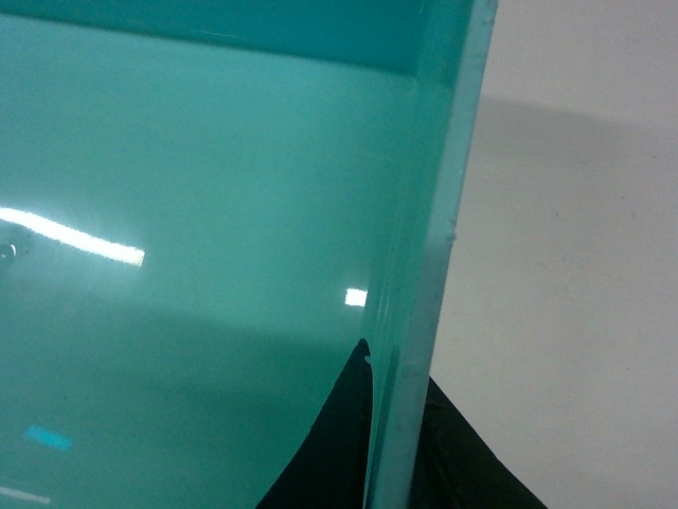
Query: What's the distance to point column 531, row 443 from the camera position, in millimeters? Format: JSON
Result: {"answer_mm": 146}
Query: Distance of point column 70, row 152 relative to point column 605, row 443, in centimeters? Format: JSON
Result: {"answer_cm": 23.3}
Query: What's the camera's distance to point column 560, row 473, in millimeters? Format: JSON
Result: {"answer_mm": 144}
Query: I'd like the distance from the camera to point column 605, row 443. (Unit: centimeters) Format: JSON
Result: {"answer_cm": 14.7}
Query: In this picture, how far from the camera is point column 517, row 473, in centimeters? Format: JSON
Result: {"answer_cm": 14.4}
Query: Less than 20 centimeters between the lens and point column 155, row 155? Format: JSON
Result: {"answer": true}
